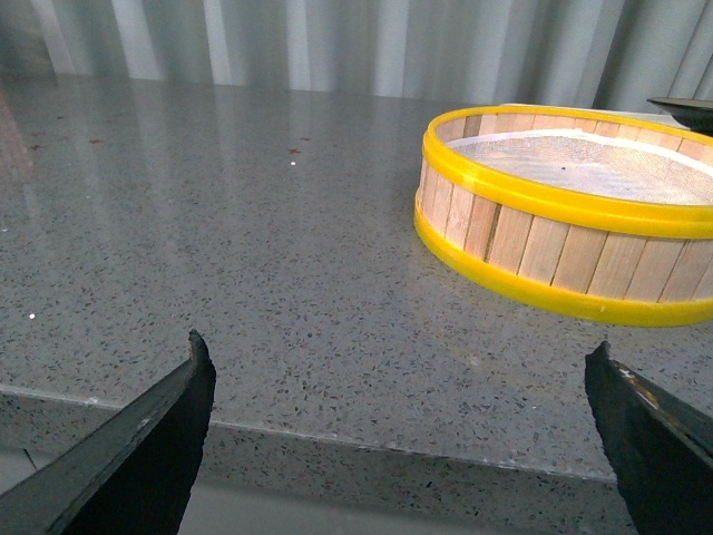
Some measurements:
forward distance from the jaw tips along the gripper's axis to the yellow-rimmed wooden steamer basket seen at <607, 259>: 0.115 metres
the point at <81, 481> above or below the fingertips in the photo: below
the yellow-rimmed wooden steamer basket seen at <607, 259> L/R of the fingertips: right
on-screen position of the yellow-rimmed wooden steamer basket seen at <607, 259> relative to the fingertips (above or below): above
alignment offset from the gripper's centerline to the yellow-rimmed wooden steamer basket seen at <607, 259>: right by 0.116 metres / down by 0.033 metres
